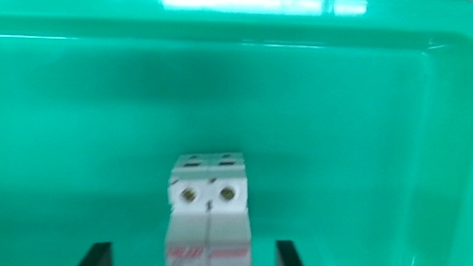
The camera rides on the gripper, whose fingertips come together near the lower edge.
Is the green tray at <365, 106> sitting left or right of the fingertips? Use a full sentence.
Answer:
In the photo, the green tray at <365, 106> is found to the right of the gripper.
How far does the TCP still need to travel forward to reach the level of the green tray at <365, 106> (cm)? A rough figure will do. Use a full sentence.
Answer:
Ignoring sideways offset, the green tray at <365, 106> is ahead of the fingertips along the gripper's pointing direction by 4 centimeters.
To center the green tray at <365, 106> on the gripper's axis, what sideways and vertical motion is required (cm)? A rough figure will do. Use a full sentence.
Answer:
In gripper coordinates, pointing the fingers straight at the green tray at <365, 106> calls for a shift of 9 centimeters right and 6 centimeters up.
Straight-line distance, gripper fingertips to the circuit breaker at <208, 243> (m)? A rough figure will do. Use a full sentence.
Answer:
Measured from the fingertips, the circuit breaker at <208, 243> is 0.02 meters away.
